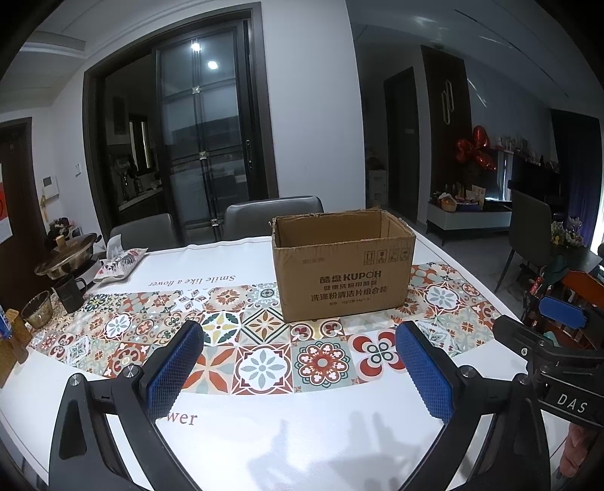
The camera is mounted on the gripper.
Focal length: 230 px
[request] What distance is the point at (331,125) from the camera at? Give it in meters.
[reply] 1.30 m
[request] What distance is the patterned bag at (121,261) from the camera at? Give it in meters.
[reply] 0.60 m
[request] What distance is the point at (334,150) from the camera at? Give it in meters.
[reply] 1.37 m
[request] What distance is the open brown cardboard box at (344,272) from the camera at? Give it in meters.
[reply] 0.36 m
